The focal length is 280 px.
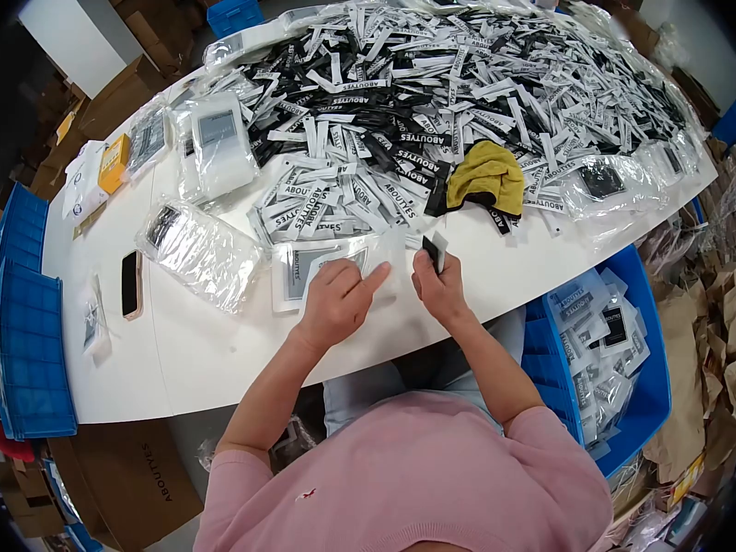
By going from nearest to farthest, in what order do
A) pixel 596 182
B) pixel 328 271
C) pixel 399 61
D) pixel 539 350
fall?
pixel 328 271, pixel 596 182, pixel 399 61, pixel 539 350

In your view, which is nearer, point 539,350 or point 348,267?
point 348,267

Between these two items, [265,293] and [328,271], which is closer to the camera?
[328,271]

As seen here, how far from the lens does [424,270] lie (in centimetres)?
31.7

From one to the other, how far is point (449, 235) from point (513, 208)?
0.131 m

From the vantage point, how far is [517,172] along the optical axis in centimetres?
45.1

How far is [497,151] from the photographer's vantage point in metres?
0.475

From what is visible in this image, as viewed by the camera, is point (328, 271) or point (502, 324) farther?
point (502, 324)

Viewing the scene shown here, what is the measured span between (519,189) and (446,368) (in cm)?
41.3

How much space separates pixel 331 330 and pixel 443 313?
13.7 centimetres

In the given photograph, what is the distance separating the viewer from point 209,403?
0.452 m

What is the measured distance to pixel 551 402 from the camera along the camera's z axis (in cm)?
58.8

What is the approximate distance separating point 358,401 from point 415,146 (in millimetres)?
510

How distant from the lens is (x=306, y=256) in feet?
1.568

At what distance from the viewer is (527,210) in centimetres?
47.5

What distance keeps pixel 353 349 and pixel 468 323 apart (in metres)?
0.199

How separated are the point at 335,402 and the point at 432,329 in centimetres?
26.1

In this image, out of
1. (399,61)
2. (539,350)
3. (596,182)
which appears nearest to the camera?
(596,182)

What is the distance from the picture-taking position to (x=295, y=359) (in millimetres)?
321

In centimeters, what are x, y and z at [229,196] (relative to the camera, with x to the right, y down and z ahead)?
(-29.9, -17.1, 54.2)

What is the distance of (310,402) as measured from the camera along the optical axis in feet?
2.224

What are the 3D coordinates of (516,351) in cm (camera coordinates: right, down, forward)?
(34.3, 17.5, 57.2)

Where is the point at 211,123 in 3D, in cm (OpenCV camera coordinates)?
(-36.3, -35.5, 51.1)
